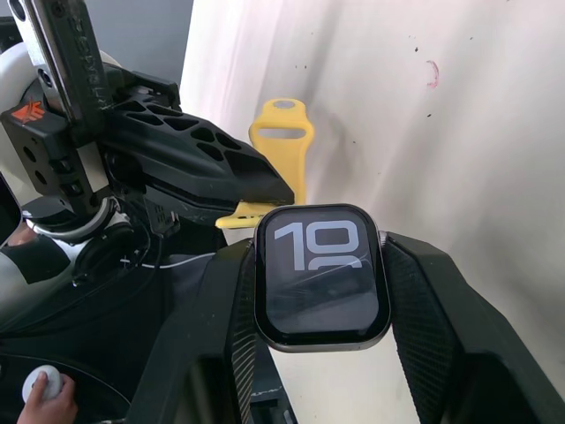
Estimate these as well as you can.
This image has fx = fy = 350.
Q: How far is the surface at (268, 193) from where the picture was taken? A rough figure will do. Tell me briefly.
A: Around 4 in.
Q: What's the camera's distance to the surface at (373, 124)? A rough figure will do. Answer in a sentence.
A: The depth is 6 in.
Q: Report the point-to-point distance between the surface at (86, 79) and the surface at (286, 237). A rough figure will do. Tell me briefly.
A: About 3 in, straight-line.
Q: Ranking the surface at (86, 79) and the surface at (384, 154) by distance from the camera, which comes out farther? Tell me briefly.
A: Farther: the surface at (384, 154)
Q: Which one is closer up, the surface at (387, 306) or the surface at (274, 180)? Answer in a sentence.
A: That would be the surface at (387, 306).
